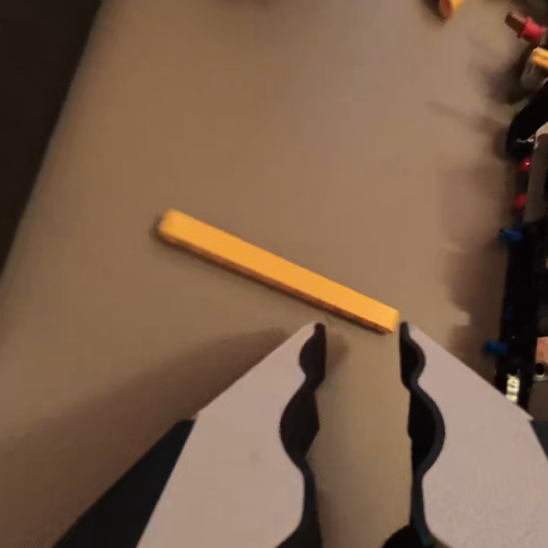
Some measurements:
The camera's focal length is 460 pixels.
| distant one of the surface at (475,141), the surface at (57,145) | the surface at (475,141) |
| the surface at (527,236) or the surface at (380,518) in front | the surface at (380,518) |
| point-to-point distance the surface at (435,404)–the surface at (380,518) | 9.0 cm |
